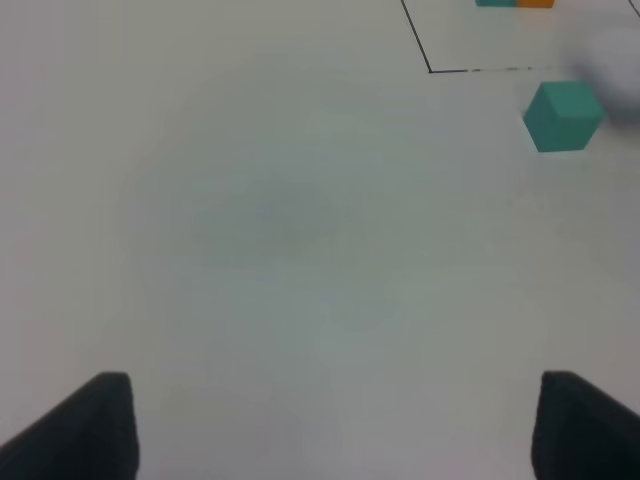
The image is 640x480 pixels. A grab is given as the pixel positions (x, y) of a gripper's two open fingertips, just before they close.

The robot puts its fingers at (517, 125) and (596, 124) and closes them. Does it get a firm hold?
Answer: Yes

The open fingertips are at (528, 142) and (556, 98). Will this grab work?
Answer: Yes

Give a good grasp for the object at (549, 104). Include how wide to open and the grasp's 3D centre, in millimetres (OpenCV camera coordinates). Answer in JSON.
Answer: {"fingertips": [[513, 105], [572, 155]], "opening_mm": 66, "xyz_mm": [176, -93, 498]}

